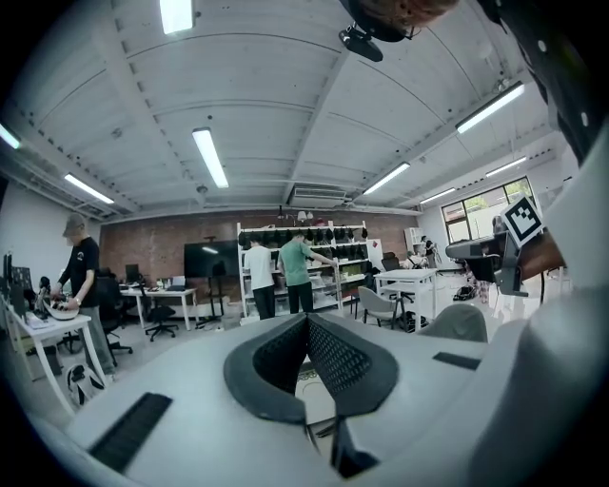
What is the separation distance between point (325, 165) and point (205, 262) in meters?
3.064

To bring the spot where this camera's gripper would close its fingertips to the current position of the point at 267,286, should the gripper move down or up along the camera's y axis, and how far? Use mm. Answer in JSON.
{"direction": "down", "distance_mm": 632}

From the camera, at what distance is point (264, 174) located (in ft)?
8.540

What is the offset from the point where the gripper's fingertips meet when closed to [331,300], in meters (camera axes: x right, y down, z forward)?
(0.562, 1.185, 2.831)

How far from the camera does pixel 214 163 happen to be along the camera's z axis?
5.071ft

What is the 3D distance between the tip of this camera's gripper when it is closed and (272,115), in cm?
209.2

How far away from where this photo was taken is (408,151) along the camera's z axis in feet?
6.779

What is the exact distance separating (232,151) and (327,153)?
5.074 feet

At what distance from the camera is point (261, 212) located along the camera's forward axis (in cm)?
343.9

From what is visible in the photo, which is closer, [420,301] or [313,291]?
[420,301]

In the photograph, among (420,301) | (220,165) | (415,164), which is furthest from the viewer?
(415,164)

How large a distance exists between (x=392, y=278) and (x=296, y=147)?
243.2 cm

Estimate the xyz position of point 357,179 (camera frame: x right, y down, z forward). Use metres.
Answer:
(1.231, -1.498, 3.123)

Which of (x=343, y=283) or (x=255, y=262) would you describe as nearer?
(x=255, y=262)

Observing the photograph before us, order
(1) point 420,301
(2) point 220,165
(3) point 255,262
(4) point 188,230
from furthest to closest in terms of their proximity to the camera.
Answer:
(4) point 188,230 > (3) point 255,262 > (2) point 220,165 > (1) point 420,301

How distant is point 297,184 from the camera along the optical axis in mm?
2955

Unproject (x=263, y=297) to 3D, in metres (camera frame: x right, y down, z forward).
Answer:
(-0.649, 0.847, 2.100)

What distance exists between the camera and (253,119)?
139.2 centimetres

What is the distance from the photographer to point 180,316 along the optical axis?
2.420 meters

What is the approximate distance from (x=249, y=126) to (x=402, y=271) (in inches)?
122.57

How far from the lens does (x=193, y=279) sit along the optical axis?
8.749 ft

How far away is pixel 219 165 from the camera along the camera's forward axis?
1611 millimetres

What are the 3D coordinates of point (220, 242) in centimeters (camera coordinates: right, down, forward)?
(-173.9, -1.2, 270.7)

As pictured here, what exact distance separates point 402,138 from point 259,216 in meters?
3.339

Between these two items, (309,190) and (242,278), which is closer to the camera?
(242,278)

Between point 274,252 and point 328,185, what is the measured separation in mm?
1961

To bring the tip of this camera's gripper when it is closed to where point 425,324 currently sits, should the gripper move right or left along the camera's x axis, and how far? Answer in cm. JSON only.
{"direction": "right", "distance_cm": 164.9}
